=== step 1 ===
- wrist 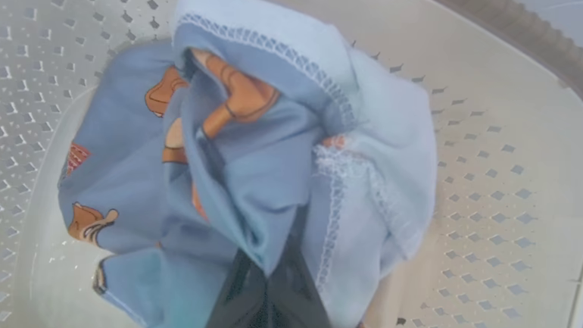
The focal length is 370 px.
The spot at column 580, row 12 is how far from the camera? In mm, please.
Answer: That's 214 mm.
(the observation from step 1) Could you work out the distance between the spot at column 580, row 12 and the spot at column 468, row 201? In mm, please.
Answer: Close to 130 mm.
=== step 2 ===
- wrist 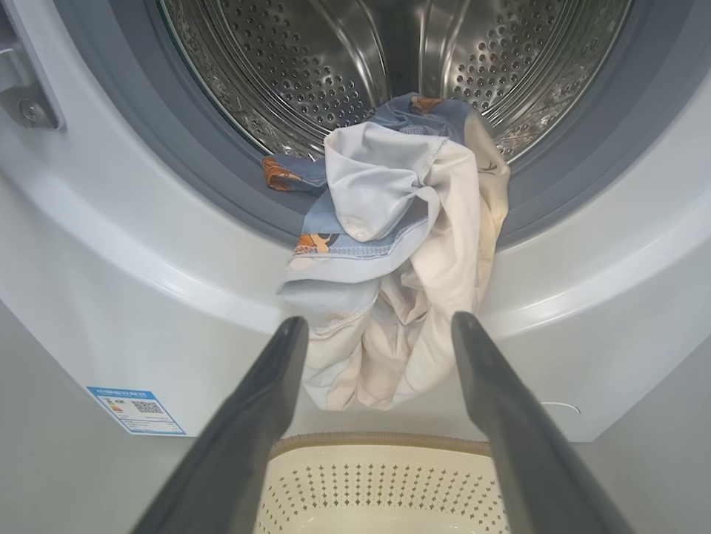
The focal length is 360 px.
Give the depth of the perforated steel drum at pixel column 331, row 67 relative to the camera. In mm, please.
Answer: 497 mm, roughly.
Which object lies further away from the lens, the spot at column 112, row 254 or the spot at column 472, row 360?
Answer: The spot at column 112, row 254 is more distant.
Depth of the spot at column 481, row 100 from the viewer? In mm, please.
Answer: 518 mm.
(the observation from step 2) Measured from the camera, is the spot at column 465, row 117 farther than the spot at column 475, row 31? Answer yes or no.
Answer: No.
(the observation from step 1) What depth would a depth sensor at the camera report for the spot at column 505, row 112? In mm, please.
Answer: Somewhere near 170 mm.
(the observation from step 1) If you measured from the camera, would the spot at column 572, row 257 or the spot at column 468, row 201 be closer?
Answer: The spot at column 572, row 257 is closest.
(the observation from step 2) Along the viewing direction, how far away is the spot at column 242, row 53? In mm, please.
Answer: I'd estimate 489 mm.
